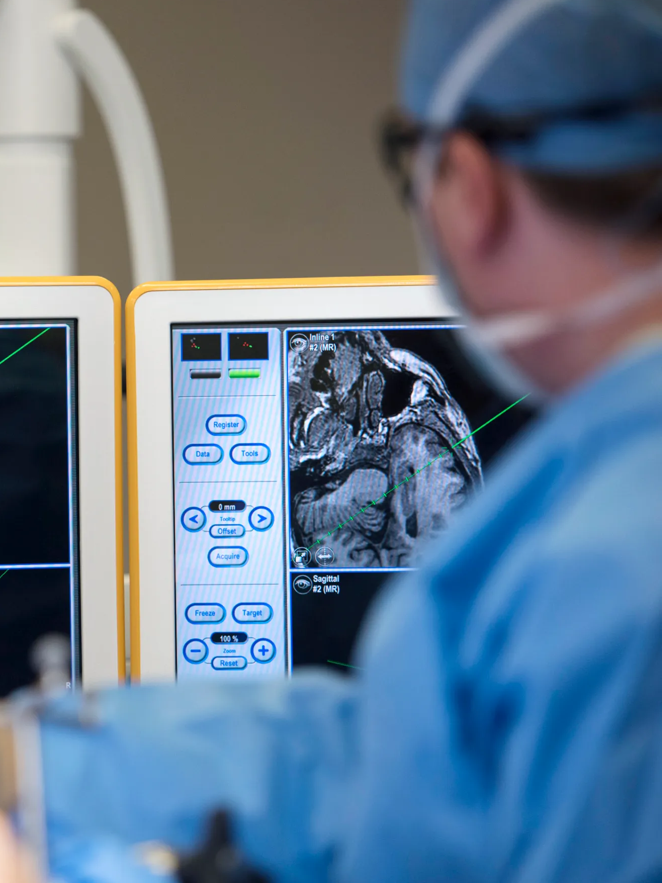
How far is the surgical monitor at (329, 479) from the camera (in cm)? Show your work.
Edges: (128, 411), (532, 411)
True size: about 29.5 cm
Apparent size = 532 - 128 = 404 px
Focal length: about 3170 px
Distance = focal length * true size / apparent size = 3170 * 29.5 / 404 = 231.5 cm
